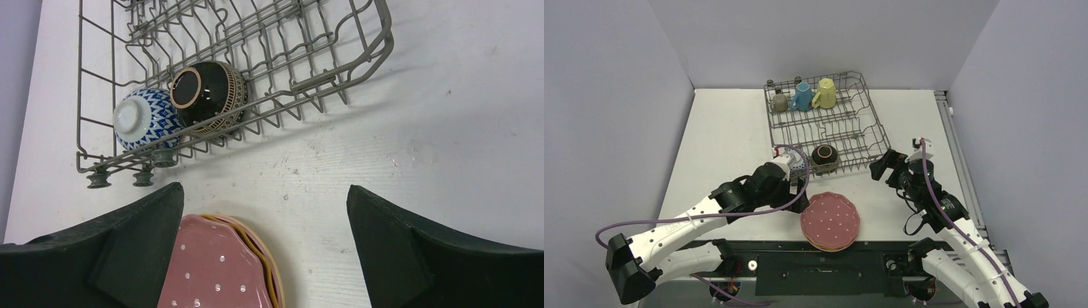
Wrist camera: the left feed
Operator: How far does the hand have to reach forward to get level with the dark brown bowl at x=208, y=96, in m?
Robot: ~0.191 meters.
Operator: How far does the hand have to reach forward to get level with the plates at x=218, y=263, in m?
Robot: ~0.026 meters.
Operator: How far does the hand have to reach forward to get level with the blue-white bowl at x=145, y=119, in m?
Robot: ~0.207 meters.
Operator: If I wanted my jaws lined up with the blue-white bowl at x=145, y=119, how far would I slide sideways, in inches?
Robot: Left by 6.8 inches.
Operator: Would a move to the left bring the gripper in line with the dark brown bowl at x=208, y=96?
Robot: Yes.
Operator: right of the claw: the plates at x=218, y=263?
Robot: No.
